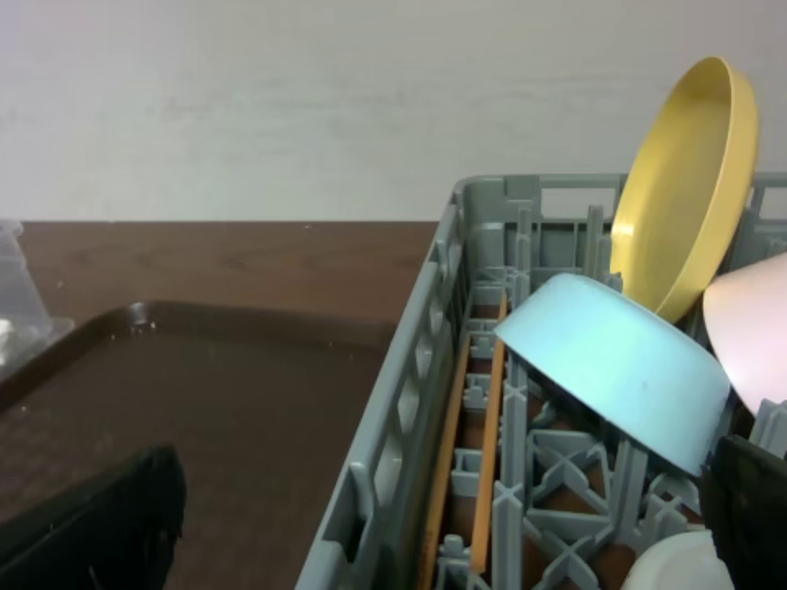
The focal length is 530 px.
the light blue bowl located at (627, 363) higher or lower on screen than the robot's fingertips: higher
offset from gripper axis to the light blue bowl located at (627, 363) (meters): right by 0.08, down by 0.05
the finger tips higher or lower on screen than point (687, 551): higher
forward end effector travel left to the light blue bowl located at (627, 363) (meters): 0.12
